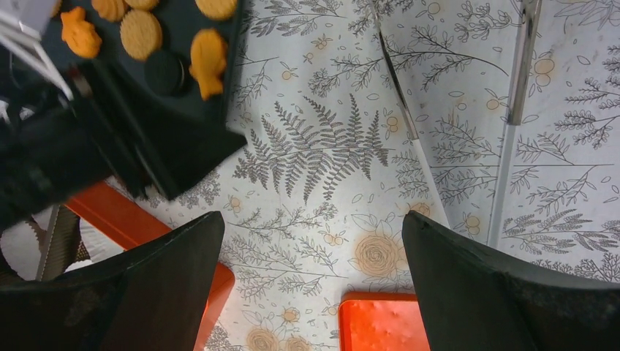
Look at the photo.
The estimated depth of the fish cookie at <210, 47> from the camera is 29.9 cm.
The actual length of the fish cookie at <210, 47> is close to 6.6 cm.
